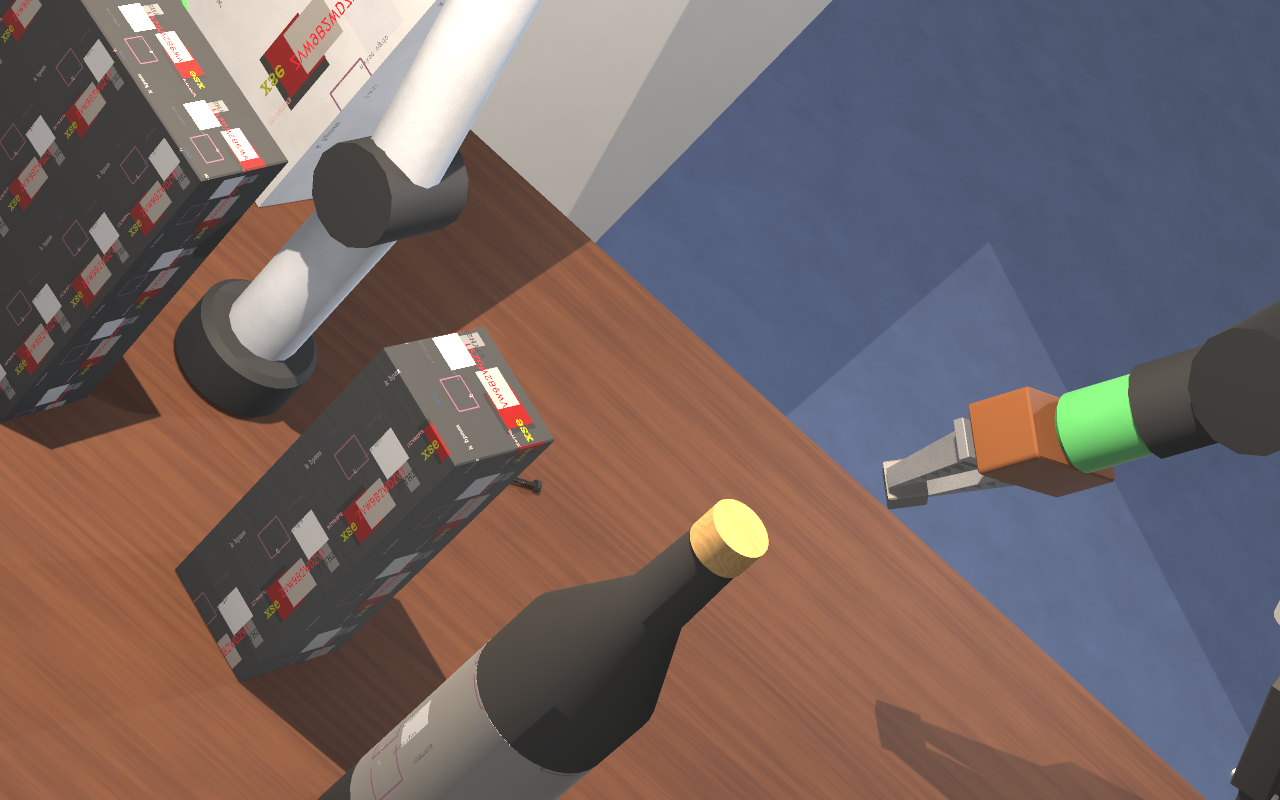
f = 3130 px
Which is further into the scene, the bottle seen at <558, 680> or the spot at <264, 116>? When the bottle seen at <558, 680> and the spot at <264, 116> are compared by camera distance, the farther is the spot at <264, 116>.
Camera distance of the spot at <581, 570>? The spot at <581, 570> sits 174 centimetres from the camera.
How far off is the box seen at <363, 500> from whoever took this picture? In this image, the depth of the box seen at <363, 500> is roughly 147 centimetres.
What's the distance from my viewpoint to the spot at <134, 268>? The spot at <134, 268> appears at a camera distance of 147 centimetres.
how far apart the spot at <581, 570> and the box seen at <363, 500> Measured in 3D, the distance from the spot at <581, 570> to the box seen at <363, 500> is 30 centimetres.
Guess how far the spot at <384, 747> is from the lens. The spot at <384, 747> sits 148 centimetres from the camera.
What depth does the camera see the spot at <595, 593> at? In camera coordinates, the spot at <595, 593> has a depth of 139 centimetres.
